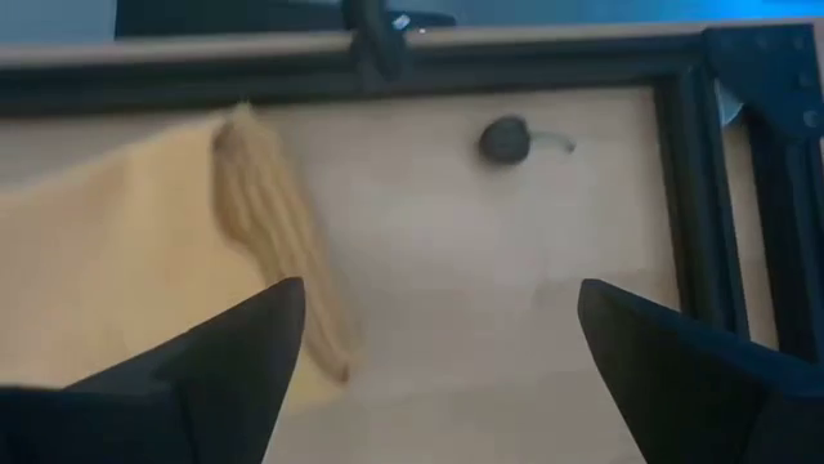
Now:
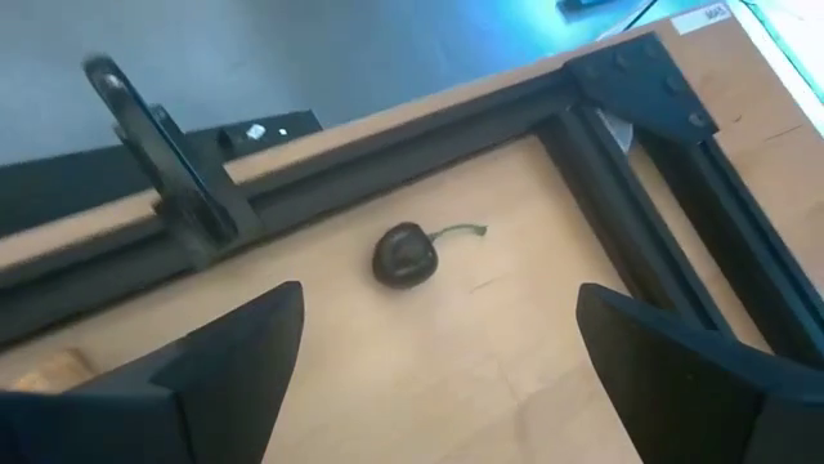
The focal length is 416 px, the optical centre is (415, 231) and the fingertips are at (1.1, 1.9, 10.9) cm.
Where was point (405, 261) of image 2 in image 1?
[504, 145]
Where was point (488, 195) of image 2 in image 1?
[589, 121]
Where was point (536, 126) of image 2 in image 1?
[655, 79]
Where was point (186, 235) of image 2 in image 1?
[365, 69]
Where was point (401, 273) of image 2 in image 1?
[498, 153]
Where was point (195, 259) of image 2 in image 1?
[365, 85]
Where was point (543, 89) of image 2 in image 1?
[676, 47]
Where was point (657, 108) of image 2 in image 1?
[775, 97]
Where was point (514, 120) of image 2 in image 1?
[639, 67]
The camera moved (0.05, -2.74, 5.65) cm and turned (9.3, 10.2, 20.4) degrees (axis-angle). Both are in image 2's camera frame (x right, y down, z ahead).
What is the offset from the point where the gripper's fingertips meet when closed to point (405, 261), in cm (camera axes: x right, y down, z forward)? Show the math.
Same point in image 1: (504, 145)
Lens distortion: small
Without the rotation = (504, 145) rotated by (-9.3, -10.2, -20.4) degrees = (407, 202)
Disparity in y = 202 - 261 = -59 px
Pixels from centre = 202 - 231 = -29 px
Depth = (focal length * move down - pixels from centre * move ahead) / disparity = (416 * (-2.74) - (-29) * 5.65) / (-59) = (-1139.84 - (-163.85)) / (-59) = -975.99 / (-59) = 16.5 cm
Right of the camera = (x - centre x) * depth / focal length = (405 - 415) * 16.5 / 416 = -0.4 cm
Down from the camera = (y - centre y) * depth / focal length = (261 - 231) * 16.5 / 416 = 1.2 cm
From the fingertips = (right, down, depth) - fingertips = (-0.4, 1.2, 16.5) - (1.1, 1.9, 10.9) = (-1.5, -0.7, 5.6) cm
Is that point where the fingertips would close? no
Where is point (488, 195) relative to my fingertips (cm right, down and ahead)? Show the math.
Same point in image 1: (589, 121)
Lens distortion: small
Without the rotation = (589, 121) rotated by (-9.3, -10.2, -20.4) degrees = (471, 157)
Disparity in y = 157 - 195 = -38 px
Pixels from centre = 157 - 231 = -74 px
Depth = (focal length * move down - pixels from centre * move ahead) / disparity = (416 * (-2.74) - (-74) * 5.65) / (-38) = (-1139.84 - (-418.1)) / (-38) = -721.74 / (-38) = 19.0 cm
Right of the camera = (x - centre x) * depth / focal length = (488 - 415) * 19.0 / 416 = 3.3 cm
Down from the camera = (y - centre y) * depth / focal length = (195 - 231) * 19.0 / 416 = -1.6 cm
From the fingertips = (right, down, depth) - fingertips = (3.3, -1.6, 19.0) - (1.1, 1.9, 10.9) = (2.2, -3.5, 8.1) cm
Is that point where the fingertips would close? no
